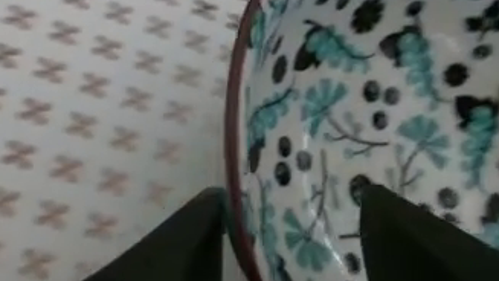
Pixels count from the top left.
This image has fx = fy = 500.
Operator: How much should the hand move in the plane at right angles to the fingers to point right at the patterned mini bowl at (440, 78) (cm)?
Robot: Right 5.6 centimeters, then up 1.1 centimeters
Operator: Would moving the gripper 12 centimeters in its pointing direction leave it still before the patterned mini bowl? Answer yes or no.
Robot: No
